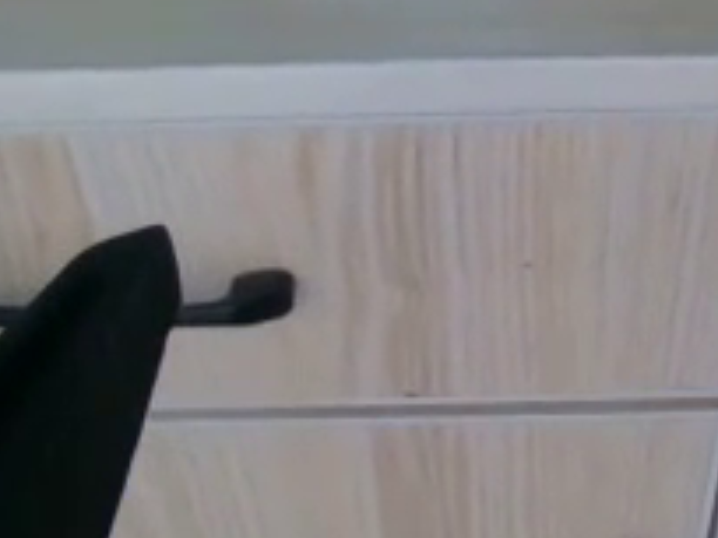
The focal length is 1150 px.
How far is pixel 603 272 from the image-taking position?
381 millimetres

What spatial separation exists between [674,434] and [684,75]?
0.523 feet

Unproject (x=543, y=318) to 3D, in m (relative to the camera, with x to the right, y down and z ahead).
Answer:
(0.066, 0.017, 0.397)

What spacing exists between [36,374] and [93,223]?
291mm

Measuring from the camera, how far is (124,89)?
35.3cm

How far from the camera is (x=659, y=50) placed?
332 mm

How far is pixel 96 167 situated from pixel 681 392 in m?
0.217

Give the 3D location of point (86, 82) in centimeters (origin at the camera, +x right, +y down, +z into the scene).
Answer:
(-7.6, -5.4, 35.3)

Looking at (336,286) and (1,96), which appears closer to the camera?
(1,96)

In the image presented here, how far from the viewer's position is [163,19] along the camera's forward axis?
1.222 ft

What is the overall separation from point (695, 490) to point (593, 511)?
0.043 m

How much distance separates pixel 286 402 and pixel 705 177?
0.580ft

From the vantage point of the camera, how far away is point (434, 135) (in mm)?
352

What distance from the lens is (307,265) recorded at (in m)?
0.391

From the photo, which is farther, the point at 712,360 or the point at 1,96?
the point at 712,360

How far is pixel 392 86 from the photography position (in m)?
0.342

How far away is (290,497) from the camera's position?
0.473 m

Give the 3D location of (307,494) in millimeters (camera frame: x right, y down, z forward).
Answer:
(-18, 91, 471)

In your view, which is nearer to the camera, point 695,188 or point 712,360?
point 695,188

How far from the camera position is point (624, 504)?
0.461m

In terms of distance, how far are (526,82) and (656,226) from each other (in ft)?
0.228
